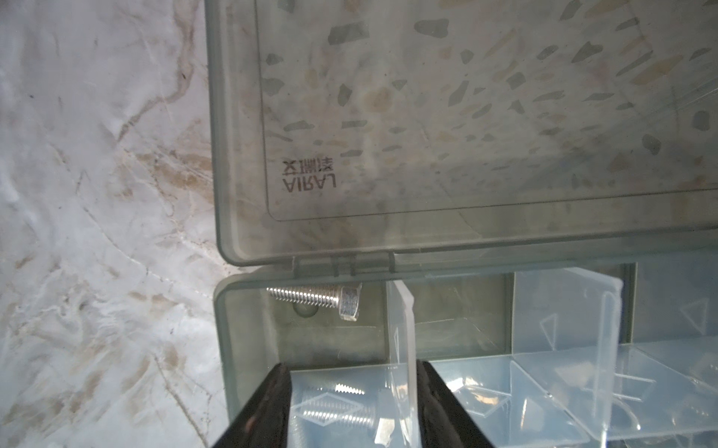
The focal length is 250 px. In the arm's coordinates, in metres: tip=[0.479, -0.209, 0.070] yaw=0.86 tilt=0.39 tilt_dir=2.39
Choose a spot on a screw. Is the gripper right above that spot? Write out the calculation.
Screw: pixel (333, 296)
Spot straight below the gripper: (350, 318)
Gap right in the picture ≈ -0.010 m
Gap up in the picture ≈ 0.014 m
Picture right, in the arm's axes = (cos(yaw), sin(yaw)) = (cos(0.86), sin(0.86)) = (0.652, 0.758)
Picture up, in the arm's axes = (-sin(yaw), cos(yaw)) = (-0.758, 0.652)
Move = gap right × picture right + gap up × picture up = -0.010 × (0.652, 0.758) + 0.014 × (-0.758, 0.652) = (-0.017, 0.002) m
Target = tip + move = (0.479, -0.209) + (-0.017, 0.002) = (0.462, -0.207) m
Length of the move = √((-0.017)² + 0.002²) = 0.017 m
Lined up (within 0.02 m)? 0.017 < 0.02, so yes
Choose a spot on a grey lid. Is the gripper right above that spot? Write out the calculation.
Grey lid: pixel (437, 123)
Spot straight below the gripper: (350, 318)
Gap right in the picture ≈ 0.049 m
Gap up in the picture ≈ 0.104 m
Picture right, in the arm's axes = (cos(yaw), sin(yaw)) = (cos(0.86), sin(0.86)) = (0.652, 0.758)
Picture up, in the arm's axes = (-sin(yaw), cos(yaw)) = (-0.758, 0.652)
Move = gap right × picture right + gap up × picture up = 0.049 × (0.652, 0.758) + 0.104 × (-0.758, 0.652) = (-0.047, 0.105) m
Target = tip + move = (0.479, -0.209) + (-0.047, 0.105) = (0.432, -0.104) m
Length of the move = √((-0.047)² + 0.105²) = 0.115 m
Lined up (within 0.02 m)? 0.115 ≥ 0.02, so no
